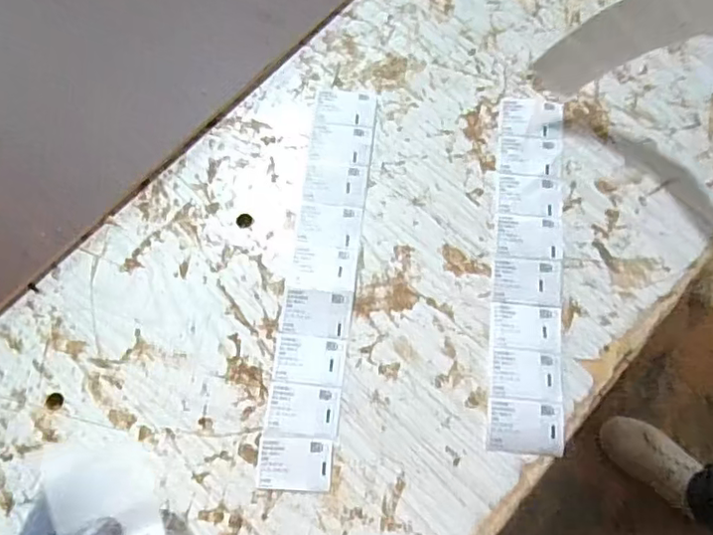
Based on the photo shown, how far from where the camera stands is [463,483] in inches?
19.34

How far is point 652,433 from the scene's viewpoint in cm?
122.0

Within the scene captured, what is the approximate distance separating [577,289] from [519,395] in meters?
0.113

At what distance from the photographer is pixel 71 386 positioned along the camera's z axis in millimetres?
525

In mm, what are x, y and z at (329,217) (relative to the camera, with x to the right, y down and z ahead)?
(-26, -47, 569)

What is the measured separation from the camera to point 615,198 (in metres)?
0.574

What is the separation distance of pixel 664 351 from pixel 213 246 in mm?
1130

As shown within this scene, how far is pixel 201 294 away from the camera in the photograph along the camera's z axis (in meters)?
0.547

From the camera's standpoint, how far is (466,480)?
1.613ft

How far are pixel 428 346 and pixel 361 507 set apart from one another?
0.143 metres

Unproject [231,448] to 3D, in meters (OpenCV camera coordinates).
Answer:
(-0.103, 0.150, 0.503)

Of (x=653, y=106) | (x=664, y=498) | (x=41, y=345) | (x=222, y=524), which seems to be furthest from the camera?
(x=664, y=498)

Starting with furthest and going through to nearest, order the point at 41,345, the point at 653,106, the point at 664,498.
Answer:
the point at 664,498
the point at 653,106
the point at 41,345

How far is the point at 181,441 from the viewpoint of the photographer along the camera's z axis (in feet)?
1.657

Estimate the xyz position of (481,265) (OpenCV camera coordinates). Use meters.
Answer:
(0.113, -0.002, 0.552)

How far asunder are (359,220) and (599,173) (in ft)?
0.771

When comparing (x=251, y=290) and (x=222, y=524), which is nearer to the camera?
(x=222, y=524)

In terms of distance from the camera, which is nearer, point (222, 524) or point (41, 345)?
point (222, 524)

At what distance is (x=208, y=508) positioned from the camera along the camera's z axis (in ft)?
1.604

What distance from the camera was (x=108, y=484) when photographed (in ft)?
1.261

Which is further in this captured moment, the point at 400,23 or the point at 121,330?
the point at 400,23

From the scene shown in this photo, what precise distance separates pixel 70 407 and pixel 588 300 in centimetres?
46.1

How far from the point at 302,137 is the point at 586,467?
39.06 inches
